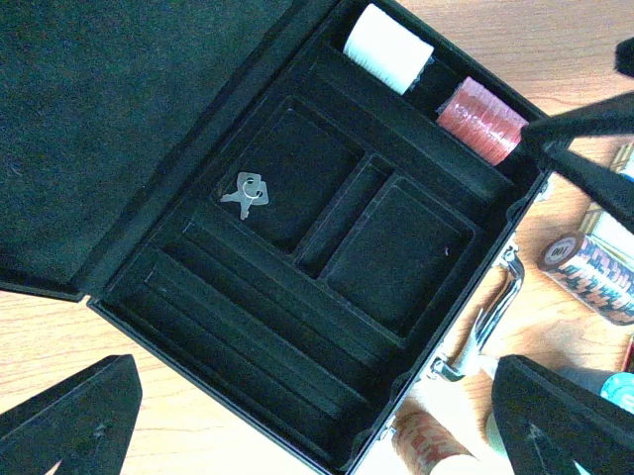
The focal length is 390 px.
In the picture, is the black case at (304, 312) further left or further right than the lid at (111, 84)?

right

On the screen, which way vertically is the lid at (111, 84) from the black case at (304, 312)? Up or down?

up

